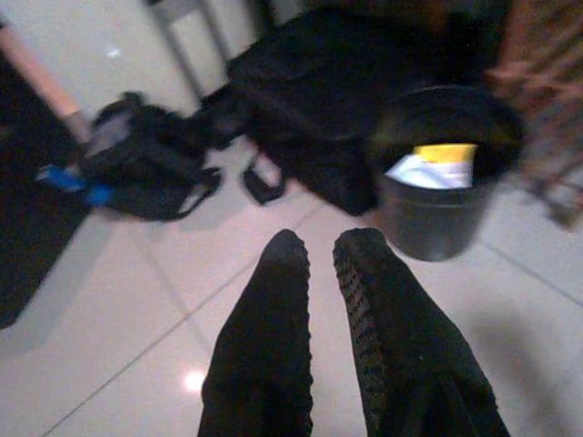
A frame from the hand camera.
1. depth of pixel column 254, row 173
37.0 inches.
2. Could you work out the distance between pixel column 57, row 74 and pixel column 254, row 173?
20.3 inches.
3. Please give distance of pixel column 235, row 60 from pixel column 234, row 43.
8.7 inches.
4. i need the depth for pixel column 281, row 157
34.9 inches.
